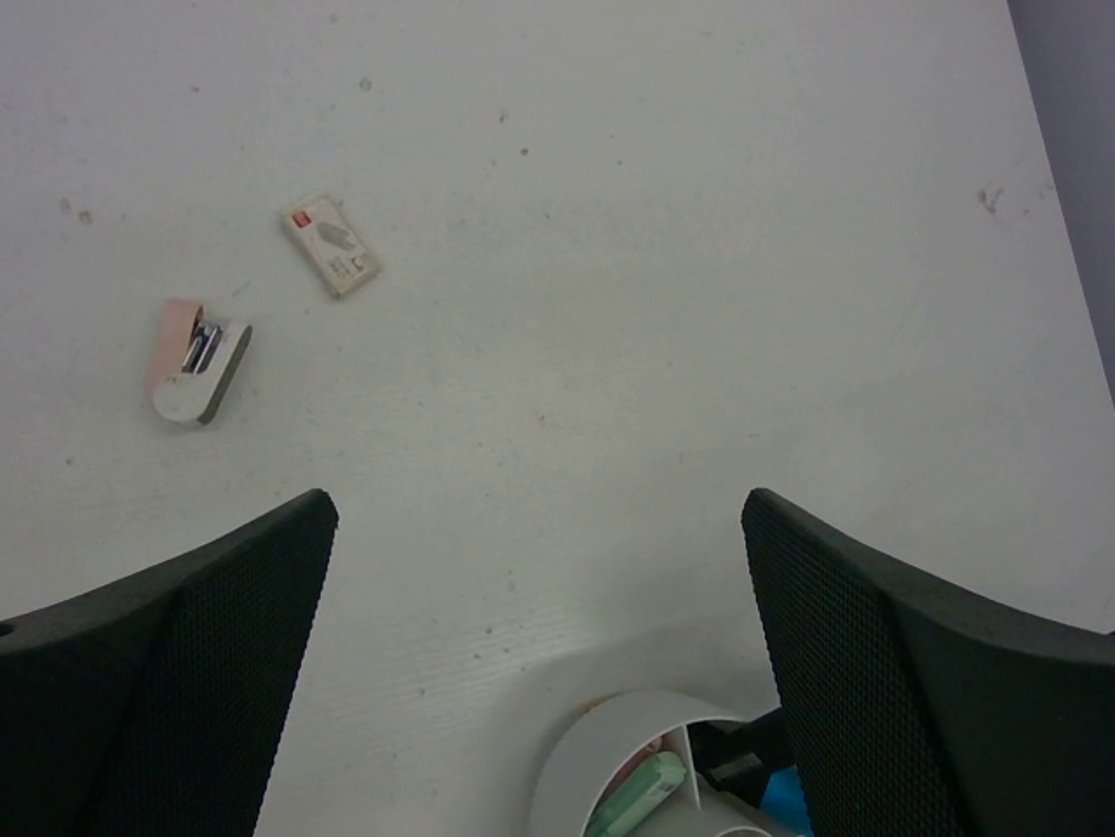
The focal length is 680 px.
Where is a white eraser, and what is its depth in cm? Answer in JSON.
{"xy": [316, 222], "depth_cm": 39.1}
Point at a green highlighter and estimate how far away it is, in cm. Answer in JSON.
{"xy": [659, 775], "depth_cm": 32.6}
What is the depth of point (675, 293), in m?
0.48
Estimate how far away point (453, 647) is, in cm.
39.8
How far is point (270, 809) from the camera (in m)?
0.35
